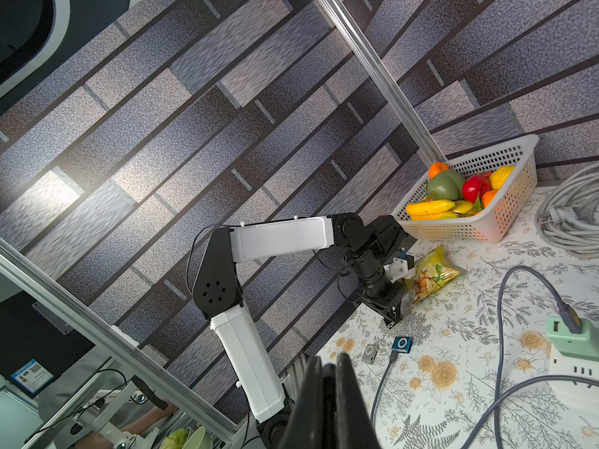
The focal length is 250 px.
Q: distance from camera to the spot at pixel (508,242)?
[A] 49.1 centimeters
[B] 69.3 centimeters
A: [A] 49.1 centimeters
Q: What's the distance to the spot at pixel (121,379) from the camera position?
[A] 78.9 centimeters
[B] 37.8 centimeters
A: [A] 78.9 centimeters
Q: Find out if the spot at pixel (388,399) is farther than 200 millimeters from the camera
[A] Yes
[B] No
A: [A] Yes
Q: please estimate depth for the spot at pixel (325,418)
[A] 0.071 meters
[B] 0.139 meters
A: [A] 0.071 meters
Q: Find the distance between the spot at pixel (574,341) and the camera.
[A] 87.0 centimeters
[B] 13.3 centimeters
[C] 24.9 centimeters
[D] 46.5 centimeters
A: [C] 24.9 centimeters
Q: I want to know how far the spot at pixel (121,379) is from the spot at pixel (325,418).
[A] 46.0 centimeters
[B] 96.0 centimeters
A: [B] 96.0 centimeters
